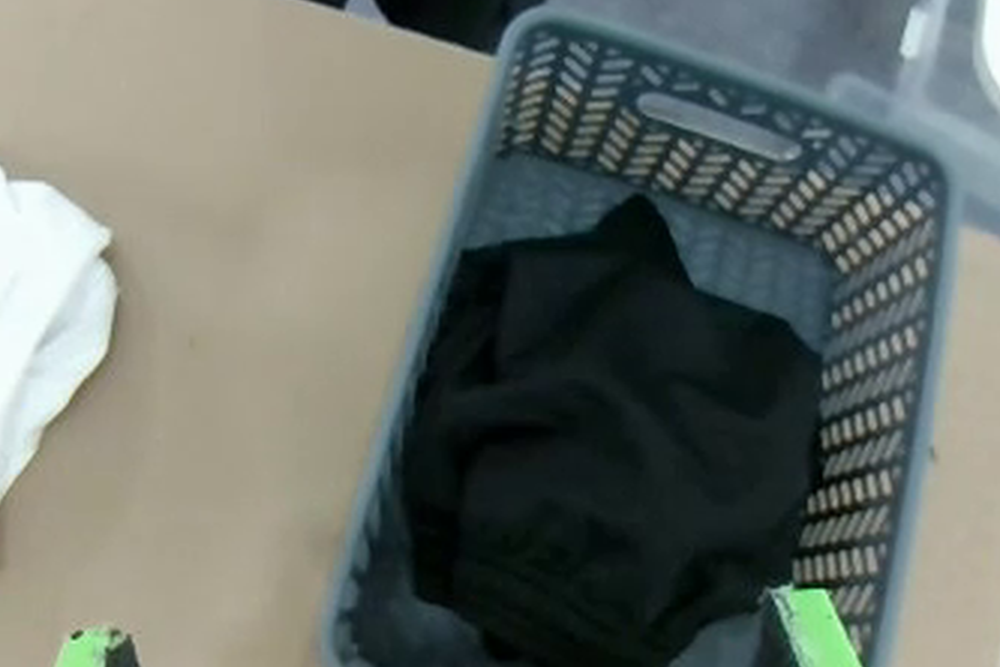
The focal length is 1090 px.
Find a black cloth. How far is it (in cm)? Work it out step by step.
Pixel: (611, 434)
Opposite edges: (414, 401), (807, 491)
Size in pixels = √((807 - 414)² + (491 - 401)²) = 403 px
Real size ≈ 16.3 cm
Depth = focal length · real size / size in pixels = 1090 · 16.3 / 403 = 44.1 cm
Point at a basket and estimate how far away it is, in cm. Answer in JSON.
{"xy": [806, 211], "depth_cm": 55.7}
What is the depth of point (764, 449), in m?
0.42
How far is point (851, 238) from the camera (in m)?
0.56
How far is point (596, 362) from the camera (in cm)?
41.6
